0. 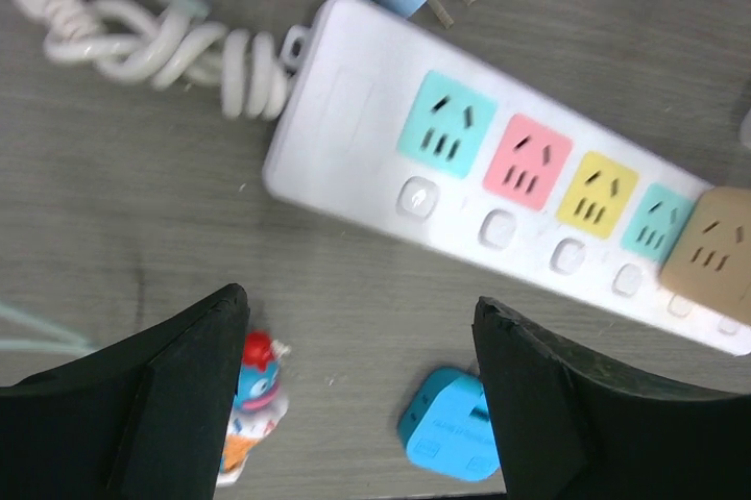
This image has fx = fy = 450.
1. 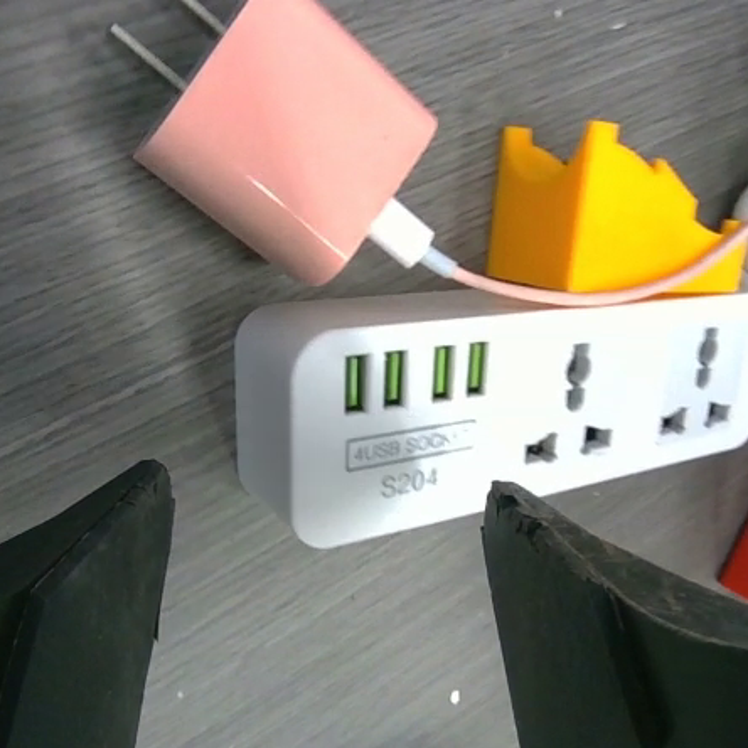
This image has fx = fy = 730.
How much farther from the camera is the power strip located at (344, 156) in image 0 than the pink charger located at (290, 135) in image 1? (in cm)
4.5

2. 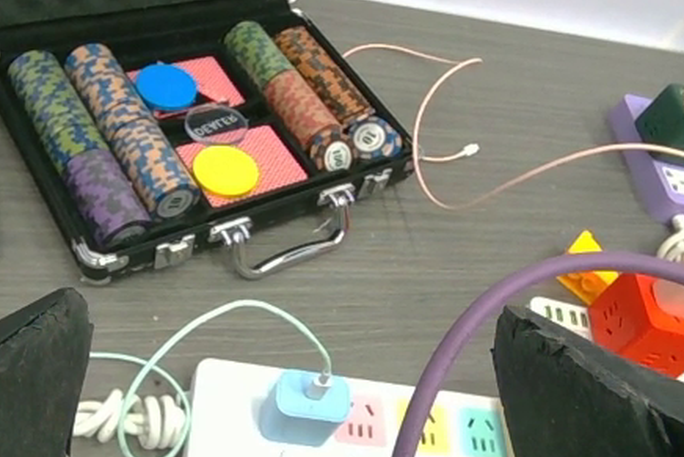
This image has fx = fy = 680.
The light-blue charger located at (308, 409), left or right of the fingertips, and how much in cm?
right 0.5

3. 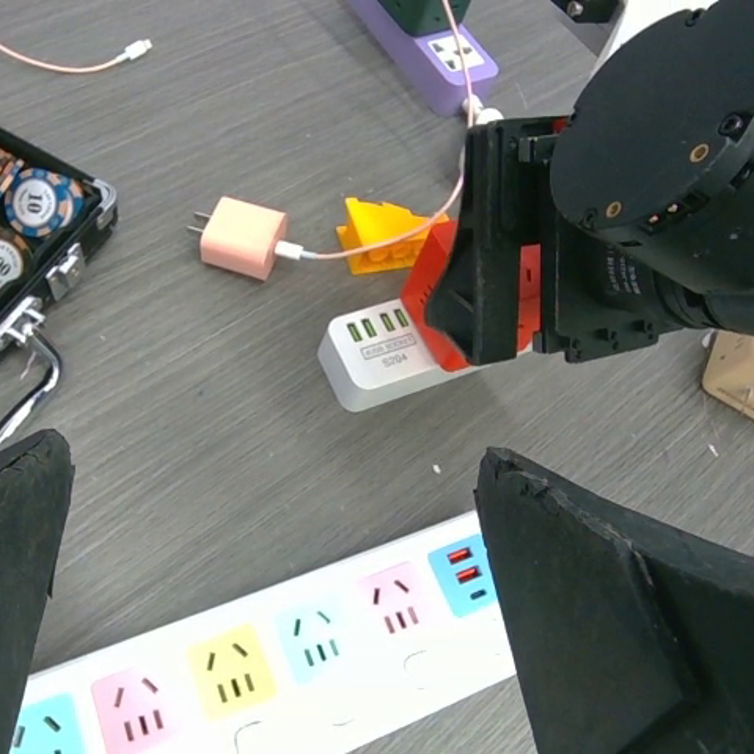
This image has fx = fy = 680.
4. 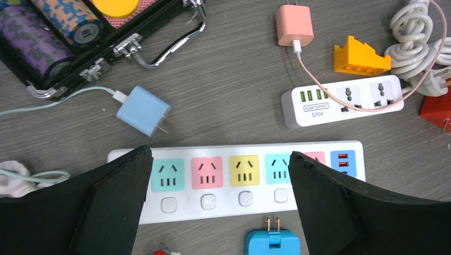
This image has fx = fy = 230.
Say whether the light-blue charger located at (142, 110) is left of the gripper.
Yes.

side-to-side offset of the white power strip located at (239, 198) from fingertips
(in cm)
right 1.9

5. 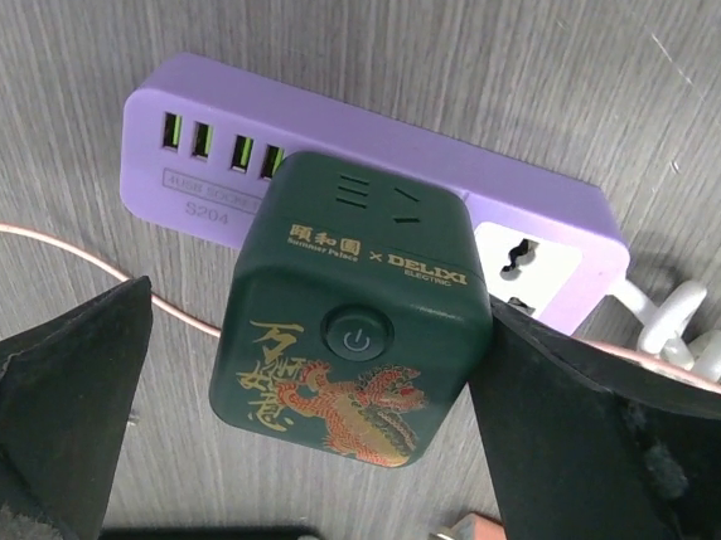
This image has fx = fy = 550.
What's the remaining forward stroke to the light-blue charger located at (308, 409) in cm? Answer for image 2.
8.2

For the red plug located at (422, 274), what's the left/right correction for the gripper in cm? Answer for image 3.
right 7.6

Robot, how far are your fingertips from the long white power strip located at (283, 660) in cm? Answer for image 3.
19.2

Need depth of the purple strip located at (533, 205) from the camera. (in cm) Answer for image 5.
16.1

